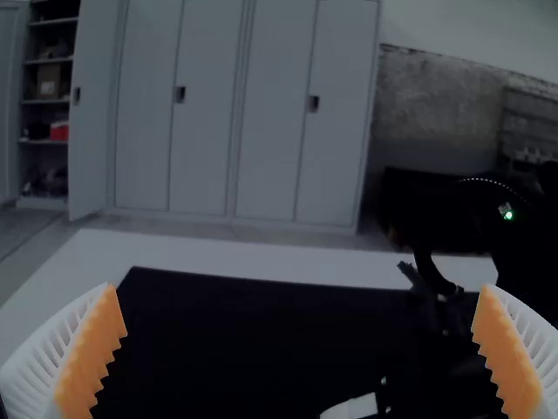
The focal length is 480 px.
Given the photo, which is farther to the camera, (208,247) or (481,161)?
(481,161)

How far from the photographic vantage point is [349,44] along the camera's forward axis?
10.907 feet

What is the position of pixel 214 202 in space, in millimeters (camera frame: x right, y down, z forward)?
(-694, -117, 3652)

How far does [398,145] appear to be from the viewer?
4.12 meters

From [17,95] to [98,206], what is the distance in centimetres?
132.5

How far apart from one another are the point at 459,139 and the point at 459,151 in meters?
0.11

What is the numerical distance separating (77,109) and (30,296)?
2.68m

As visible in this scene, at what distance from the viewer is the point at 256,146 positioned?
353.2 cm

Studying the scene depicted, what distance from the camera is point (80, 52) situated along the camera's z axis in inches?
112.52

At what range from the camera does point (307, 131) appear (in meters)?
3.51

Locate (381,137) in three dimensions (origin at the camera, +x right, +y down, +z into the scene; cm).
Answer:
(66.9, -70.0, 409.3)

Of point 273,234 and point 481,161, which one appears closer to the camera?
point 273,234

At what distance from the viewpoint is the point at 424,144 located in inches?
162.35

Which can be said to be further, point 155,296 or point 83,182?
point 83,182

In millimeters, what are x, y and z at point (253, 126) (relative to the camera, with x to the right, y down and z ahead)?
(-376, -677, 3484)

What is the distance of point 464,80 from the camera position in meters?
3.96

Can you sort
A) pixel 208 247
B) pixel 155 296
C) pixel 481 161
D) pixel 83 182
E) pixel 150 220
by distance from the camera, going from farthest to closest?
pixel 481 161 > pixel 150 220 > pixel 83 182 > pixel 208 247 > pixel 155 296

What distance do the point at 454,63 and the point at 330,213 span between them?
1.78 metres

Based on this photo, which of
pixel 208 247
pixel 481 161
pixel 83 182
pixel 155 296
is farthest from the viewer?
pixel 481 161

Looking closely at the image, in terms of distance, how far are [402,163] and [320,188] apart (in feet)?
3.09

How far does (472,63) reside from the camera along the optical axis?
12.861ft

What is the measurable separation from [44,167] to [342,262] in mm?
3785

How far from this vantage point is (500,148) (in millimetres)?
4139
